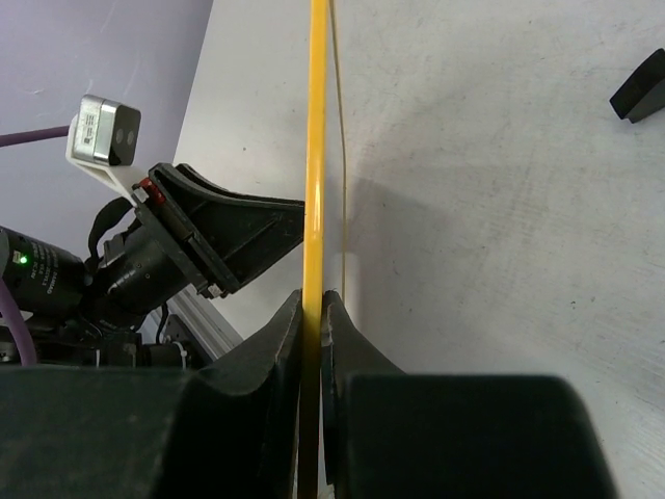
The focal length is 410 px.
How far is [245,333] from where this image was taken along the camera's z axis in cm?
47.2

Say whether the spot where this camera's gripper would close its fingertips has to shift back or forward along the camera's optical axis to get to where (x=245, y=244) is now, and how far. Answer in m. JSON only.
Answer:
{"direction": "forward", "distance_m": 0.140}

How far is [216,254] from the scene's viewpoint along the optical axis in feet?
0.92

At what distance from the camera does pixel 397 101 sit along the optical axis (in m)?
0.34

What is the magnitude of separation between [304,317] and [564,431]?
0.302ft

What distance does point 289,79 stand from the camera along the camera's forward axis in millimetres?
469

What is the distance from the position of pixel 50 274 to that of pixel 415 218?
24.9cm

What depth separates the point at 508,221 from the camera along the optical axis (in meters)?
0.26

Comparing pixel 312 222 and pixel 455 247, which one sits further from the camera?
pixel 455 247

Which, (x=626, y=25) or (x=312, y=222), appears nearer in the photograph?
(x=312, y=222)

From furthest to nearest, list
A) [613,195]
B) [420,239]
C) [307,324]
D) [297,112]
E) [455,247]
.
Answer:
[297,112], [420,239], [455,247], [613,195], [307,324]

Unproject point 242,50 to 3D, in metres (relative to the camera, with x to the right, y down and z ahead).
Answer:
(-0.127, -0.288, 0.569)

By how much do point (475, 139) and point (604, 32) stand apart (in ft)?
0.29

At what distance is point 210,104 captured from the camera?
63.1 cm

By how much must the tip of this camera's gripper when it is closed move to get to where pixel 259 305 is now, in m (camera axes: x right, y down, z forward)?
(-0.076, 0.039, 0.309)

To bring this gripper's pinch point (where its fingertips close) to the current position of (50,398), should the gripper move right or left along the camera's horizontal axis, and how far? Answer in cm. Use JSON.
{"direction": "left", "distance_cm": 1.7}

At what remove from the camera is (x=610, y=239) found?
0.701 feet

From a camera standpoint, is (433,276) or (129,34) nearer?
(433,276)

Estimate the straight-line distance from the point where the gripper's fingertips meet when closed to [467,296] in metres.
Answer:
0.16

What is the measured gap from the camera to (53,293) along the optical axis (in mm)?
253

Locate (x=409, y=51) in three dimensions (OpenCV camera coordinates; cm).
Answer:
(6.4, -16.9, 33.6)

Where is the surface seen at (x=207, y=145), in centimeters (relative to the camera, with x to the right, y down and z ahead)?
(-19.2, -16.9, 62.0)

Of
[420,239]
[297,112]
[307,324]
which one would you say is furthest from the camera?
[297,112]

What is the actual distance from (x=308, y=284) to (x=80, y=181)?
0.72 meters

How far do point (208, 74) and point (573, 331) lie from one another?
0.64 metres

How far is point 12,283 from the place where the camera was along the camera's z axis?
23.2 centimetres

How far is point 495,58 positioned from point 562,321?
7.09 inches
